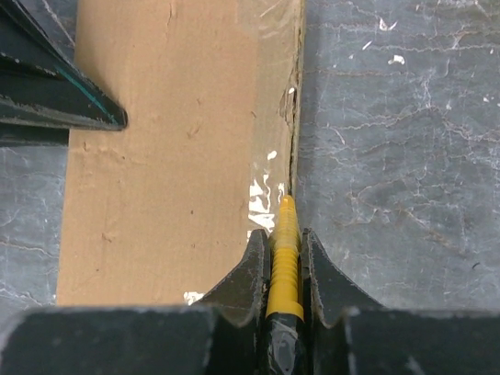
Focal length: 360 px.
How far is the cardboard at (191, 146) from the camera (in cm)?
20.8
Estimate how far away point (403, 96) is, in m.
0.238
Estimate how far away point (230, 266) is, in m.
0.203
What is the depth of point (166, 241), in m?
0.207
